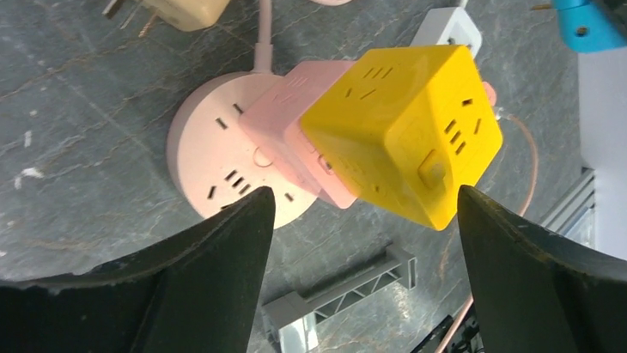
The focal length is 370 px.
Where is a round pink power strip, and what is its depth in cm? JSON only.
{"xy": [220, 167], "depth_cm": 21.3}
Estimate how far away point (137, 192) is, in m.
0.215
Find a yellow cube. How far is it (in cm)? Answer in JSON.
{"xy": [399, 125], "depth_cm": 13.4}
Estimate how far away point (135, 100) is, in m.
0.206
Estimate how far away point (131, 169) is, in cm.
21.1
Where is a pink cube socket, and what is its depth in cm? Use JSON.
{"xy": [270, 118], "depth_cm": 18.9}
